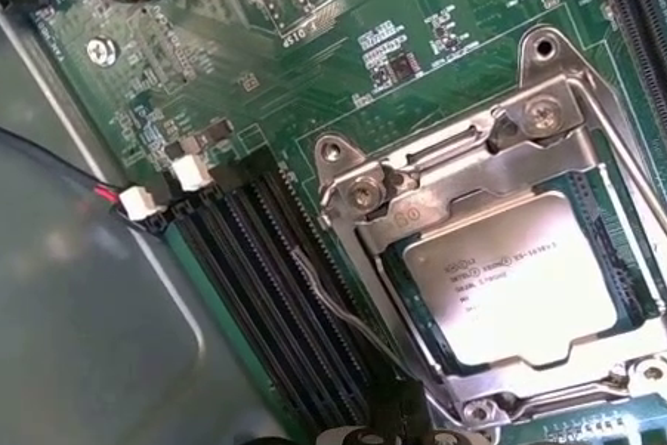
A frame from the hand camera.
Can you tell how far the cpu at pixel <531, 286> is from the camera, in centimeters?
14.2

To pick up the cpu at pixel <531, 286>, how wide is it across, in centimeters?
4.3

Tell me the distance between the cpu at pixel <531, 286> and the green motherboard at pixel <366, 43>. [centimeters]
7.1

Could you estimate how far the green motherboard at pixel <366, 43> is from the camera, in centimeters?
13.9

